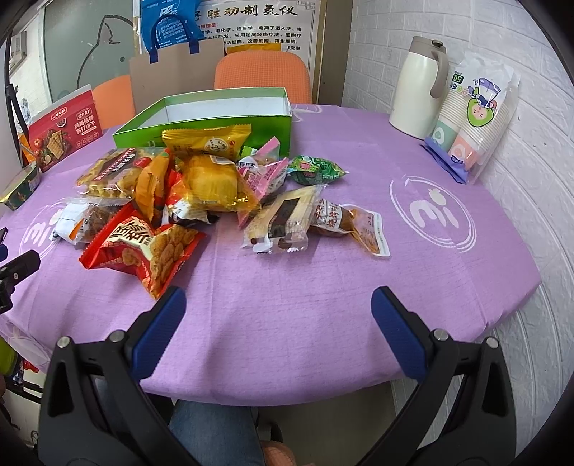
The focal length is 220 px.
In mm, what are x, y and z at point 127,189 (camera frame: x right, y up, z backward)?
(-141, 34, -171)

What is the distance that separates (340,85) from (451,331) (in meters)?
1.218

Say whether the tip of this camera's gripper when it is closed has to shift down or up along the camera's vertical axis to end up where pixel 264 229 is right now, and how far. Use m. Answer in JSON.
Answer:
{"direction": "up", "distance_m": 0.033}

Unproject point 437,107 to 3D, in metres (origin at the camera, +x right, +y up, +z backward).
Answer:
(0.366, 0.271, -0.347)

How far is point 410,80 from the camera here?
353 millimetres

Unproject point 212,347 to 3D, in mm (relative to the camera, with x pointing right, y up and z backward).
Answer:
(-48, -90, -140)

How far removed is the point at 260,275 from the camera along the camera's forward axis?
18.6 cm

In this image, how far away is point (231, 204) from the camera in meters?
0.192

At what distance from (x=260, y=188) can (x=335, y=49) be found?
43.63 inches

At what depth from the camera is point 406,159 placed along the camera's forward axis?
349 millimetres

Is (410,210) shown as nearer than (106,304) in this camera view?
No

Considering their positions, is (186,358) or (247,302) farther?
(247,302)

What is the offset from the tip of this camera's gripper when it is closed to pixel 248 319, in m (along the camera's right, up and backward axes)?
(-0.023, -0.036, -0.029)

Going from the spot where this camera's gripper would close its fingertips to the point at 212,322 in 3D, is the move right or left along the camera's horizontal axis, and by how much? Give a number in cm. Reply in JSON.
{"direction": "left", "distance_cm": 5.1}

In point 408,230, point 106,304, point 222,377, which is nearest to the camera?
point 222,377

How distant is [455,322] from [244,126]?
0.293 m

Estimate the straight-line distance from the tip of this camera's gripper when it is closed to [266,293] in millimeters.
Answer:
50

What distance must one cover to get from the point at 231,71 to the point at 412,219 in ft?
2.531

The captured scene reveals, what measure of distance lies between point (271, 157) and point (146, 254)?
163mm

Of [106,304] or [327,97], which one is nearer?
[106,304]

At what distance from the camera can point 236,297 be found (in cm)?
17.1

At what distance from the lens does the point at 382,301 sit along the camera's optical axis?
3.75 inches

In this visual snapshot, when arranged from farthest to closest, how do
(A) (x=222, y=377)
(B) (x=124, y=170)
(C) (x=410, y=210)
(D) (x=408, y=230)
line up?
1. (C) (x=410, y=210)
2. (D) (x=408, y=230)
3. (B) (x=124, y=170)
4. (A) (x=222, y=377)

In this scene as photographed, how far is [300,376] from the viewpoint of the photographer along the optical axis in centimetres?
12.8

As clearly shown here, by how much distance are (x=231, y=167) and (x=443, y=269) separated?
0.247 m

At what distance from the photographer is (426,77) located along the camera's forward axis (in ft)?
1.042

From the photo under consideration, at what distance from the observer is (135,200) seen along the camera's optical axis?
17.9 centimetres
